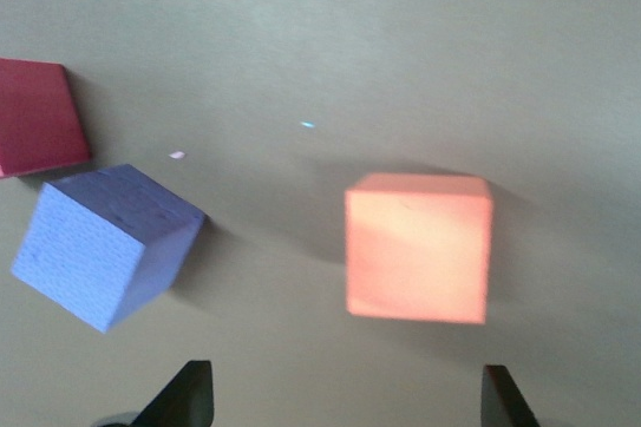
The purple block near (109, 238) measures 86 mm across.
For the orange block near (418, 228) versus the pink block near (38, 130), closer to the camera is the orange block.
